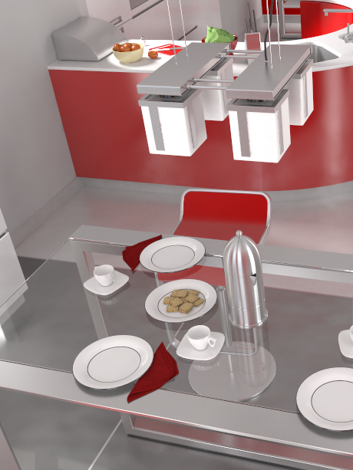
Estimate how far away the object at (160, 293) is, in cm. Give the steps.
Endpoints: (145, 307), (216, 292)
Real span ≈ 21.6 cm
Apparent span = √((216 - 145)² + (307 - 292)²) = 73 px
Focal length ≈ 680 px
Distance = focal length × real span / apparent span = 680 × 21.6 / 73 = 201.2 cm
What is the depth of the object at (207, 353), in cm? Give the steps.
Endpoints: (177, 346), (222, 346)
Real span ≈ 12.2 cm
Apparent span = 222 - 177 = 45 px
Distance = focal length × real span / apparent span = 680 × 12.2 / 45 = 184.4 cm
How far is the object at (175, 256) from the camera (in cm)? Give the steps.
Endpoints: (140, 262), (204, 247)
Real span ≈ 21.6 cm
Apparent span = √((204 - 140)² + (262 - 247)²) = 66 px
Distance = focal length × real span / apparent span = 680 × 21.6 / 66 = 222.5 cm
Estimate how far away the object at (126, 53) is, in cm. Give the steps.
Endpoints: (113, 52), (143, 52)
Real span ≈ 19.5 cm
Apparent span = 143 - 113 = 30 px
Distance = focal length × real span / apparent span = 680 × 19.5 / 30 = 442.0 cm
